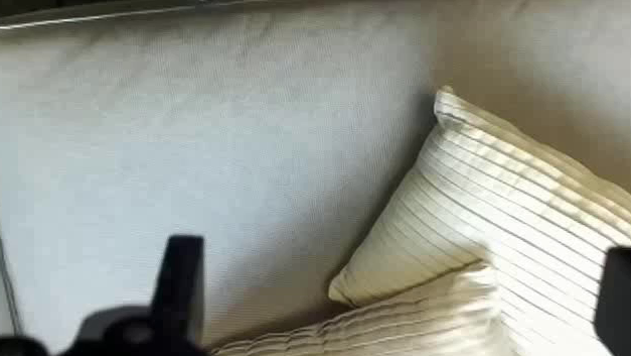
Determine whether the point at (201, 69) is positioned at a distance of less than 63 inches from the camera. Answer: yes
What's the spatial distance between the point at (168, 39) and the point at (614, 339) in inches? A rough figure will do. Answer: 29
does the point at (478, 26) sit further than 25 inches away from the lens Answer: yes
